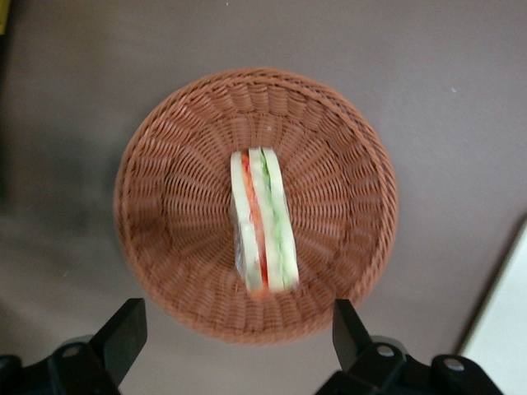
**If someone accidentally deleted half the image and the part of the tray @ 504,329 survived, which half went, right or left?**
left

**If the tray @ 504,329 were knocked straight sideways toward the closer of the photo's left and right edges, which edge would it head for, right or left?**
right

